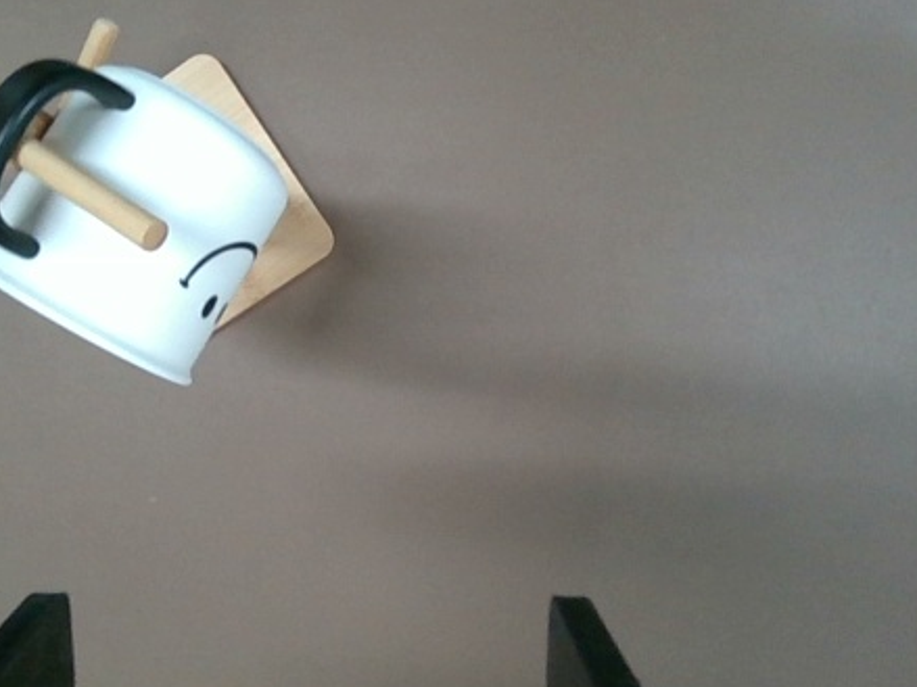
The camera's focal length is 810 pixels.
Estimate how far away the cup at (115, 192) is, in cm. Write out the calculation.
Physical size ≈ 8.6 cm
Edges: (47, 316), (173, 89)
Size in pixels = √((173 - 47)² + (316 - 89)²) = 260 px
Distance = focal length · physical size / size in pixels = 810 · 8.6 / 260 = 26.8 cm
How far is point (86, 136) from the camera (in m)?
0.27
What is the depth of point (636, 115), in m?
0.55
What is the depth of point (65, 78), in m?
0.24
